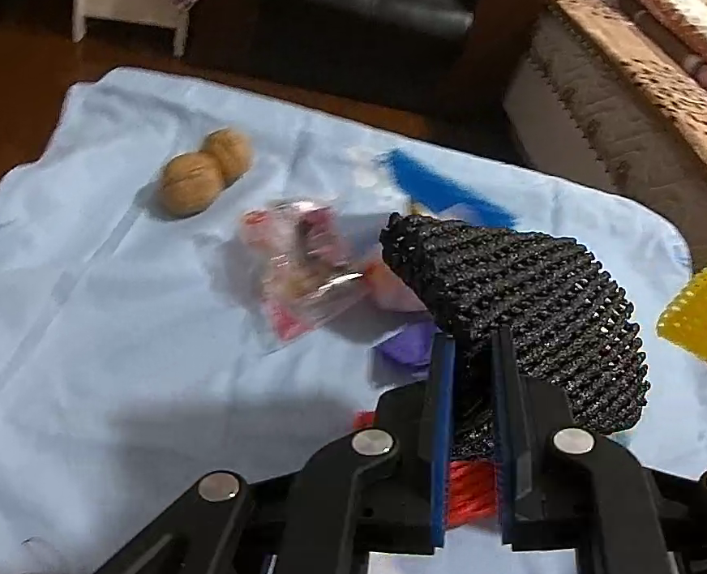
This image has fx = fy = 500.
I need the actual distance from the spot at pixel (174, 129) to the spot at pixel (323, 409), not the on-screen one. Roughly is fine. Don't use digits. Nine inches.
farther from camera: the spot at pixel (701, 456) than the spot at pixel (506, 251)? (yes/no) Yes.
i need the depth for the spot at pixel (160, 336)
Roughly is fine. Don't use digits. Nine inches.
